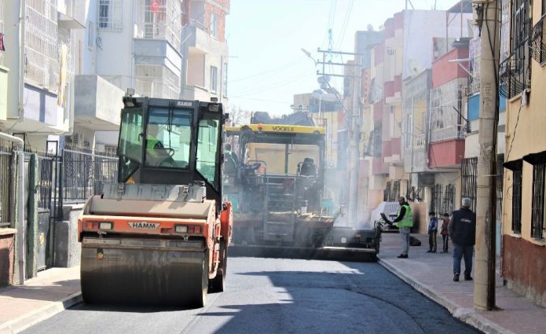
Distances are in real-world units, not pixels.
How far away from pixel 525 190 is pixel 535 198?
916 mm

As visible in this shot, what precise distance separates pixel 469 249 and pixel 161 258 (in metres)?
8.21

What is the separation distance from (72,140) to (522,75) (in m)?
18.4

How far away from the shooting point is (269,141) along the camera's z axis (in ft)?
81.0

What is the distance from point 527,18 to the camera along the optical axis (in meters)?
17.3

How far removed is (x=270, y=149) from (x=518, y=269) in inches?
373

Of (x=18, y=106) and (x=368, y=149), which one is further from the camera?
(x=368, y=149)

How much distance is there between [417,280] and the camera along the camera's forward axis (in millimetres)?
18829

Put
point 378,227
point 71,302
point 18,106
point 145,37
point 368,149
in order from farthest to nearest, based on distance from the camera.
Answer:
point 368,149
point 145,37
point 378,227
point 18,106
point 71,302

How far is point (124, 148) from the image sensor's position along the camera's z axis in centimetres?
1530

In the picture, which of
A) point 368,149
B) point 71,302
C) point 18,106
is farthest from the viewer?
point 368,149

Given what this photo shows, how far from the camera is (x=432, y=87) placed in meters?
37.3

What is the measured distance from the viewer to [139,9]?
36.7m

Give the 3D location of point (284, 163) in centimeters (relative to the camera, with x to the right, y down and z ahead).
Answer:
(31, -10, 2448)

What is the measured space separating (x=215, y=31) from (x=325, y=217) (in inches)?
1131

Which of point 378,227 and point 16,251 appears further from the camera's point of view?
point 378,227

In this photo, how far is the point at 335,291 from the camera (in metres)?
16.3

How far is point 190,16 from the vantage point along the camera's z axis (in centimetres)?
4897

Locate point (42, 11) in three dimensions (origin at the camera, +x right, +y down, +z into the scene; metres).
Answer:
(-5.78, -3.91, 23.04)

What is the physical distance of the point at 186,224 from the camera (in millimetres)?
12914

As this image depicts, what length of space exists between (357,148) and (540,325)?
4212 centimetres

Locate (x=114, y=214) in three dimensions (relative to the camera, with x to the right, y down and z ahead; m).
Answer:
(-2.32, 0.70, 13.39)
